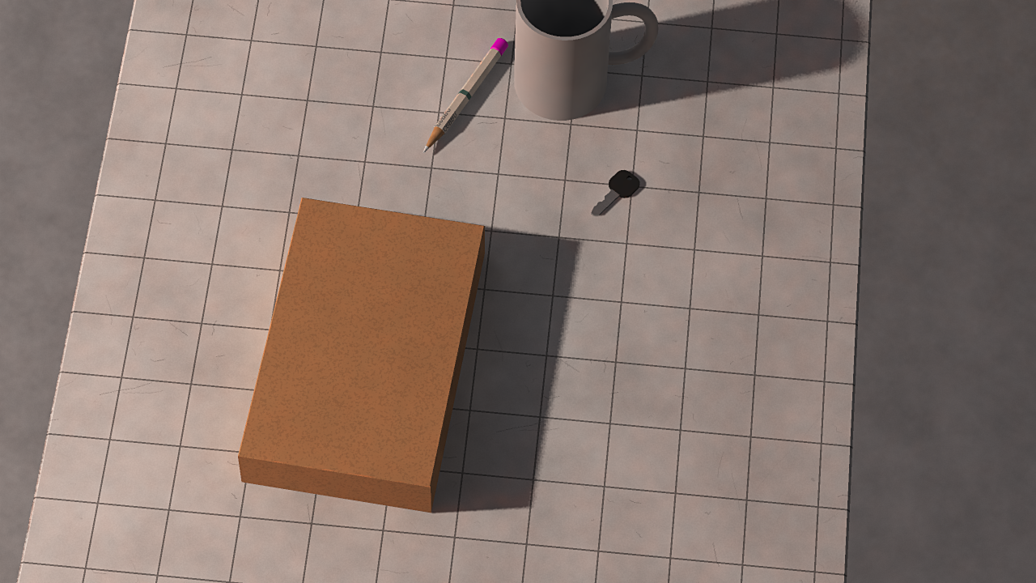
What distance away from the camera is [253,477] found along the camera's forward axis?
2016 millimetres

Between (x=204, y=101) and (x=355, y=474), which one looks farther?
(x=204, y=101)

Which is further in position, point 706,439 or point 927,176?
point 927,176

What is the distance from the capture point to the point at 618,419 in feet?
6.746

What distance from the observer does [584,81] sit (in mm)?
2145

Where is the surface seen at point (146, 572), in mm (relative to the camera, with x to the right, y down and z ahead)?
(-254, 193, 1990)

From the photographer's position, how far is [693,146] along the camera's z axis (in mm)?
2173

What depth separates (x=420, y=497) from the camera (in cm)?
199.8

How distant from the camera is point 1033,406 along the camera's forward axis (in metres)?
2.917

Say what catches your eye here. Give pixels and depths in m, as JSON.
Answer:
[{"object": "key", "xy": [617, 190], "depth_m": 2.149}, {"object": "box", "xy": [363, 355], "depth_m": 2.031}]

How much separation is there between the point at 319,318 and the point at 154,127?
9.13 inches

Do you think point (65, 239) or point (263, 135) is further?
point (65, 239)

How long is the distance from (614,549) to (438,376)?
17.1 cm

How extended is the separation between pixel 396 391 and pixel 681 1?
424 millimetres

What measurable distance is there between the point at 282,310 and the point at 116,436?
0.479 ft

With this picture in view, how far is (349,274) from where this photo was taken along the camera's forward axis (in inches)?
81.28

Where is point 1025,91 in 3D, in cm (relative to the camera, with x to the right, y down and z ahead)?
(54.3, -21.4, 310.9)

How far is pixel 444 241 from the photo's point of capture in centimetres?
207.9
